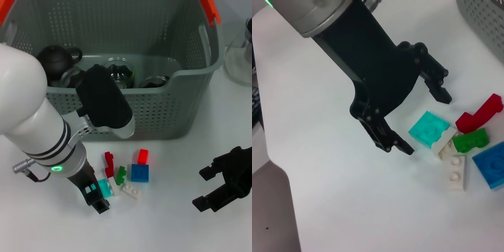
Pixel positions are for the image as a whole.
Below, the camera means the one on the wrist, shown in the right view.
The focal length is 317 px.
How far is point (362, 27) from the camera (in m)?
0.23
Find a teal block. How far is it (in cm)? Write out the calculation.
Location: (429, 127)
Opposite edges: (418, 140), (440, 117)
Size in the image = √((440 − 418)² + (140 − 117)²) = 32 px
Actual size ≈ 3.4 cm
Depth = focal length × actual size ÷ size in the image = 317 × 3.4 ÷ 32 = 33.7 cm
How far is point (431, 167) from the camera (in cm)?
32.0
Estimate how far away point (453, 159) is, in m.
0.30
